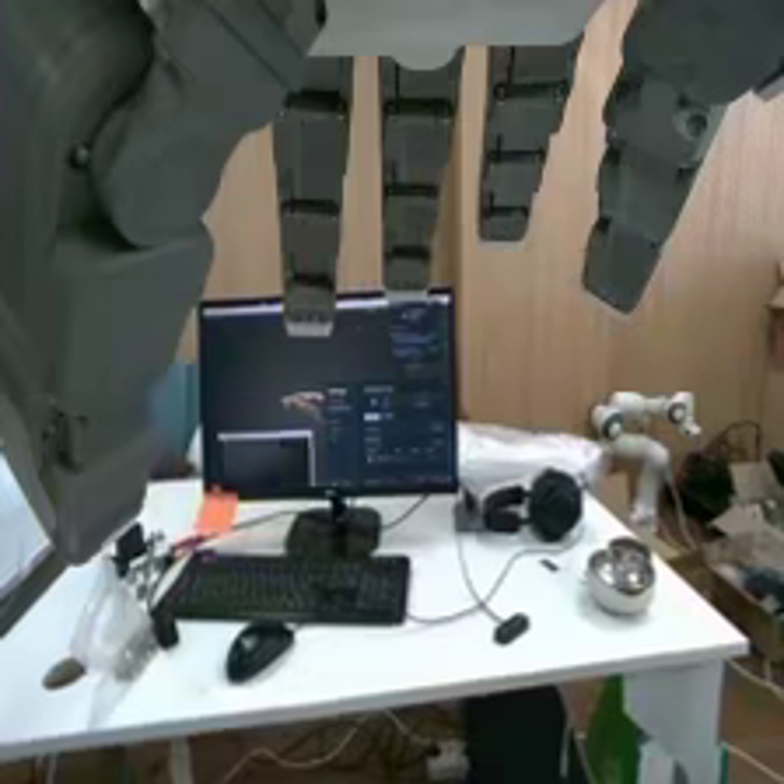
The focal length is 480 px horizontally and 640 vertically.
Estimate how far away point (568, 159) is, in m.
2.534
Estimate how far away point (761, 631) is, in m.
1.876
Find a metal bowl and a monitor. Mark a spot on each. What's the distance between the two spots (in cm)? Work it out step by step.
Metal bowl: pixel (621, 575), depth ≈ 82.1 cm
Monitor: pixel (330, 400), depth ≈ 100.8 cm
Offset across the image ≈ 57.1 cm
Depth offset = 100.8 - 82.1 = 18.7 cm
Distance = √(offset across the image² + depth offset²) = √(57.1² + 18.7²) = 60.1 cm
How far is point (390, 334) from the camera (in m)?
1.005
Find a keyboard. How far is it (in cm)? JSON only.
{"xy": [292, 589], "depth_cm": 86.7}
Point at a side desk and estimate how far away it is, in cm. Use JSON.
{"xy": [523, 652], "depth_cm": 73.7}
